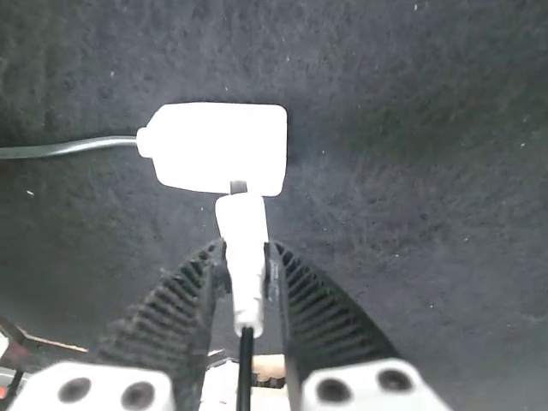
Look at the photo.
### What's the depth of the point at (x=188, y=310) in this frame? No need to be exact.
10 cm

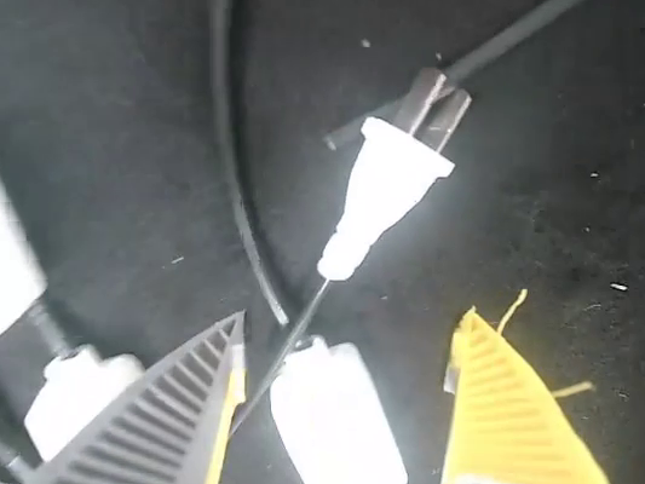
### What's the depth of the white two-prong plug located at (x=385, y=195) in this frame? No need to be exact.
13 cm

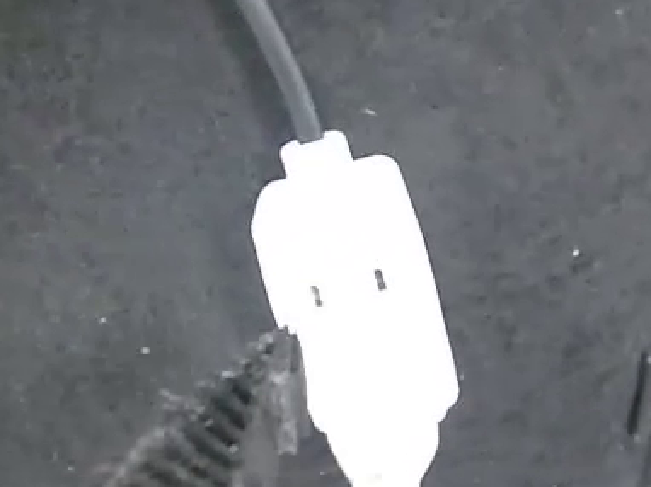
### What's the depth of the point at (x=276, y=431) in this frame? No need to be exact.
12 cm

